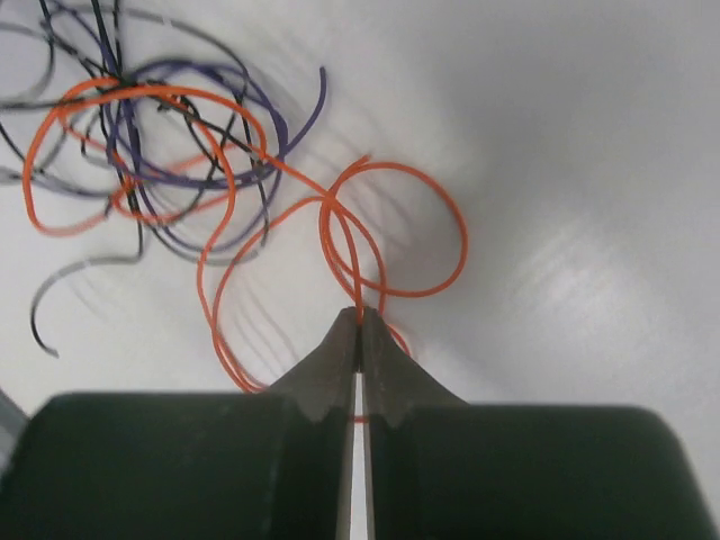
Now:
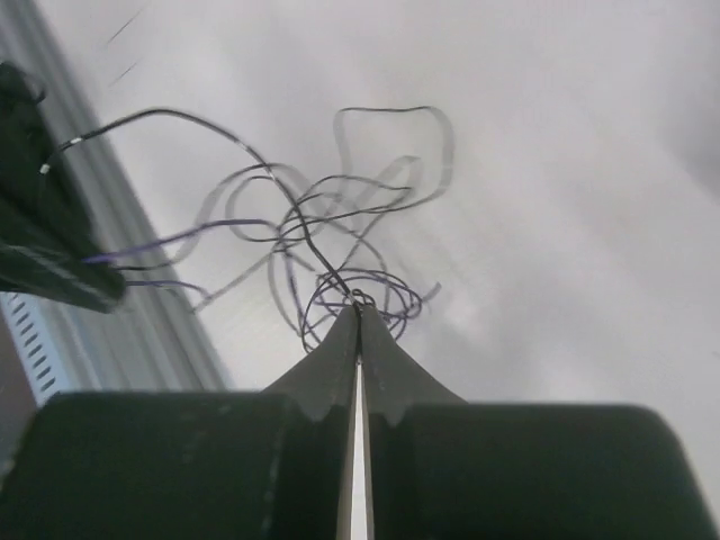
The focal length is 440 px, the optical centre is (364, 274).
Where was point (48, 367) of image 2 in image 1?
out of view
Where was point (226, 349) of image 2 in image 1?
out of view
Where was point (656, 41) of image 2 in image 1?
out of view
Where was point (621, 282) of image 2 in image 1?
out of view
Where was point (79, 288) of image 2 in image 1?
out of view
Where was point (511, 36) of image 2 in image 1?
out of view
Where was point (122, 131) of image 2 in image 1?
out of view
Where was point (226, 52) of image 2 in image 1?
out of view
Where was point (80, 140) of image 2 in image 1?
out of view
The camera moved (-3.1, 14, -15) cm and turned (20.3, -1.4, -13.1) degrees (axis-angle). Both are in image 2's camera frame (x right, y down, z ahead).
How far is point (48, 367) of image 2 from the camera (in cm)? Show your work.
Match in image 1: out of view, so can't triangulate
Depth ≈ 36.3 cm
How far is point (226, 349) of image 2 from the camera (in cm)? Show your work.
Match in image 1: out of view, so can't triangulate
Depth ≈ 31.7 cm
